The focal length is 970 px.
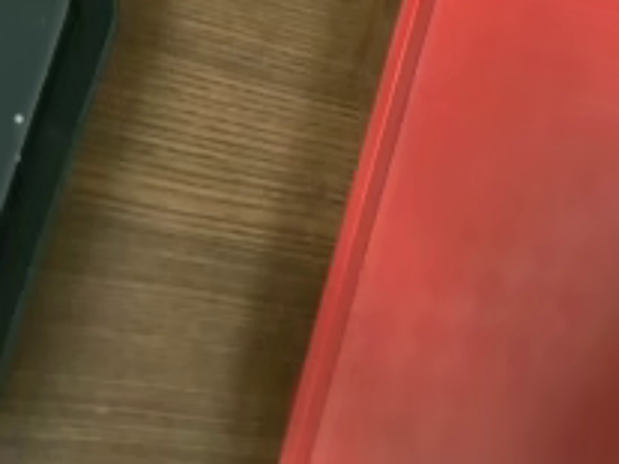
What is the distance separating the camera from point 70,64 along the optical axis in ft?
0.908

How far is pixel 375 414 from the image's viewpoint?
330 millimetres

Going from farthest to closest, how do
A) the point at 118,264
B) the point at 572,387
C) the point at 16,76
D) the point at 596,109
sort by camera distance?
1. the point at 572,387
2. the point at 596,109
3. the point at 118,264
4. the point at 16,76

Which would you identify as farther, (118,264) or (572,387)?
(572,387)

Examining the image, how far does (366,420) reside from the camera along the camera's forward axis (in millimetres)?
330

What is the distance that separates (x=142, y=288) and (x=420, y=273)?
0.287ft

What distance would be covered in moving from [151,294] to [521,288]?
12.3cm

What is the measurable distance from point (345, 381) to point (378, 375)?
1.1 centimetres

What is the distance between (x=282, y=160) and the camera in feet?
0.993

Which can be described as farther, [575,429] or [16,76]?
[575,429]

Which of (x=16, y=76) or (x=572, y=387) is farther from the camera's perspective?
(x=572, y=387)

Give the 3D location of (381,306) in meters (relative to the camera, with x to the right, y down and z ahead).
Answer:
(0.024, 0.024, 0.321)

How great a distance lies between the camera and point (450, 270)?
0.324 m

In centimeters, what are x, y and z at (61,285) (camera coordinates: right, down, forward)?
(-7.0, 1.5, 29.6)

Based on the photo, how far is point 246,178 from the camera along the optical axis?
301mm

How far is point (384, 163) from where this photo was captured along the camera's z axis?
30.6 cm

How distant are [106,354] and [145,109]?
0.074m

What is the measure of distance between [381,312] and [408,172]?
4.7cm

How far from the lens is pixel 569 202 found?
0.329 m

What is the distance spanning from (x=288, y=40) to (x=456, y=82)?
56mm

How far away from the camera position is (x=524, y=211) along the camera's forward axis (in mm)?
325

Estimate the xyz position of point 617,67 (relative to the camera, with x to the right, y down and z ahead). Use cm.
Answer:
(10.6, -5.6, 32.0)

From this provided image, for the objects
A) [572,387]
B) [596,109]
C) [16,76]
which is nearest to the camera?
[16,76]
